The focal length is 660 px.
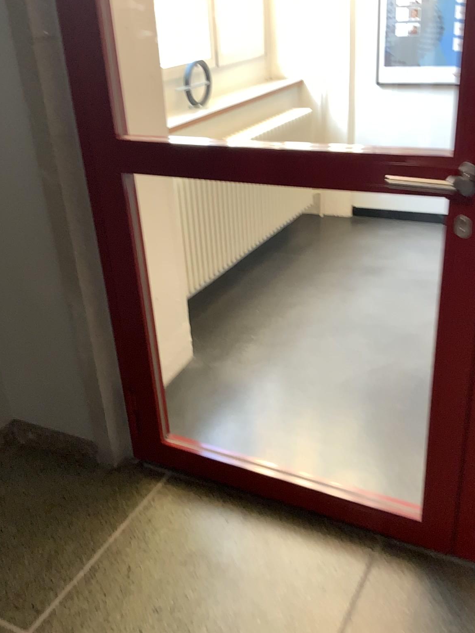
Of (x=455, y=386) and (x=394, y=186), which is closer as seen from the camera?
(x=394, y=186)

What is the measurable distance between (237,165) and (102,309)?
666 millimetres

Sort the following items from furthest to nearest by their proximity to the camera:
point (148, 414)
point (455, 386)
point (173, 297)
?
point (173, 297) → point (148, 414) → point (455, 386)

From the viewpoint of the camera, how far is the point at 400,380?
2.65m

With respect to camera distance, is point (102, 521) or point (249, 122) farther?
point (249, 122)

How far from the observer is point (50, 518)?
80.9 inches

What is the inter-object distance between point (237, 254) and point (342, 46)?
1553 mm

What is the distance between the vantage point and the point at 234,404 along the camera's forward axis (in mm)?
2538

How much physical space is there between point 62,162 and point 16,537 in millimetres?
1123

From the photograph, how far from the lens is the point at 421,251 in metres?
3.88

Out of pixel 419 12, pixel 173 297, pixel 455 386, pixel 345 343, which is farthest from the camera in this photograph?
pixel 419 12

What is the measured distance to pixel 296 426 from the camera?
2395 mm

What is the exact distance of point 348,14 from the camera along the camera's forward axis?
3.90 metres

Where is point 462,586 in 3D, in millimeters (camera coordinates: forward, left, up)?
(1718, -591, -710)

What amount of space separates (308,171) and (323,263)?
7.42 feet

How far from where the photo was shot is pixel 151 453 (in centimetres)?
221

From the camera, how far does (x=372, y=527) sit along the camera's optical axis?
74.2 inches

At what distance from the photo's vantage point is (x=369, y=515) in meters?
1.87

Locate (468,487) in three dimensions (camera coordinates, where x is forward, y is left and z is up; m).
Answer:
(1.67, -0.59, -0.44)

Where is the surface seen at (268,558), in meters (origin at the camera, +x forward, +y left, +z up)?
(1.85, -0.09, -0.69)

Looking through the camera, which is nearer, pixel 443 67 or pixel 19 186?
pixel 19 186

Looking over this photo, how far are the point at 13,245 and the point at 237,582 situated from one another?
1.21 metres

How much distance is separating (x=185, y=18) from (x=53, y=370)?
2.03m
